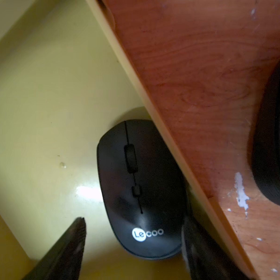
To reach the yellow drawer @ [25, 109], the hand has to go left.
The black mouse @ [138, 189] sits 2 centimetres from the gripper's fingertips.
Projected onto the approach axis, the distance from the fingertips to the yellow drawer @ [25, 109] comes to 7 centimetres.
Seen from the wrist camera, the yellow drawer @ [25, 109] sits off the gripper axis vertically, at 5 centimetres up.
